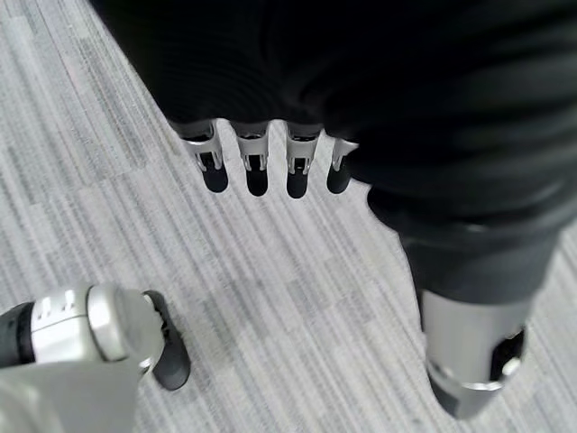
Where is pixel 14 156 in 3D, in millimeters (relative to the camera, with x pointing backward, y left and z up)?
(-523, 522, 142)

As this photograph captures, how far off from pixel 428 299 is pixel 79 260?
62.0 cm

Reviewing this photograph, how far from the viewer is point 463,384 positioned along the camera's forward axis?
0.352 feet

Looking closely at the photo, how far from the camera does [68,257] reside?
0.516 metres

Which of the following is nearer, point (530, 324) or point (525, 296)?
point (525, 296)

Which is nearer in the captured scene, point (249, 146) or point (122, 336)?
point (249, 146)

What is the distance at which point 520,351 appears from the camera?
7.3 cm

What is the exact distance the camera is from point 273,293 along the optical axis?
0.586 meters

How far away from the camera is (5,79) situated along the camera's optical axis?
54.0 centimetres

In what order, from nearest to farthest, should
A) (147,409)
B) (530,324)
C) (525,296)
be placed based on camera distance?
1. (525,296)
2. (147,409)
3. (530,324)

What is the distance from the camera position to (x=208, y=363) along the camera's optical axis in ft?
1.757

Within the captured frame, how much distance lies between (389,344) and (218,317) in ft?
1.243

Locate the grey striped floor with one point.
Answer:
[297, 299]

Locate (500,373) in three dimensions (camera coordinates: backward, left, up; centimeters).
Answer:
(-7.6, -5.5, -3.8)

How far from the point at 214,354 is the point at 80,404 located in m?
0.357

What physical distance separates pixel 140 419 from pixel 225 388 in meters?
0.150

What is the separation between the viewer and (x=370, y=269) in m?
0.649

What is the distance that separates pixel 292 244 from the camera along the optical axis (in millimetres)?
613
